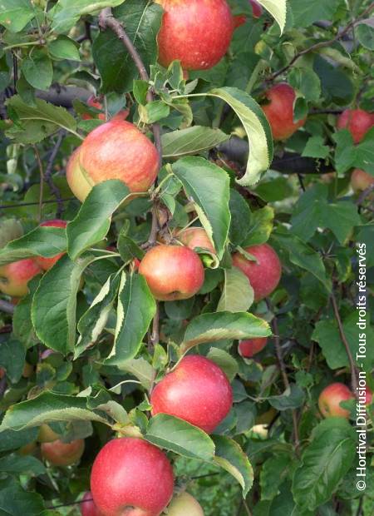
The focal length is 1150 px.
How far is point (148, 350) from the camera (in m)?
0.996
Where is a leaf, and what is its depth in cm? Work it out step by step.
Position in the image: (207, 195)
Opposite edges: (192, 157), (223, 254)
Size in pixels = sqrt((223 - 192)^2 + (254 - 157)^2) = 102 px
Physical size ≈ 8.1 cm
Distance from the camera = focal length * physical size / size in pixels = 1150 * 8.1 / 102 = 91.3 cm
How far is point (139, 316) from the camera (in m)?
0.910
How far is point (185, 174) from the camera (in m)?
0.933
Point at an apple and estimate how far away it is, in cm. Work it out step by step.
Position in the image: (113, 159)
Opposite edges: (66, 170), (155, 149)
Size in pixels = sqrt((155 - 66)^2 + (170 - 149)^2) = 91 px
Physical size ≈ 7.5 cm
Distance from the camera = focal length * physical size / size in pixels = 1150 * 7.5 / 91 = 94.8 cm
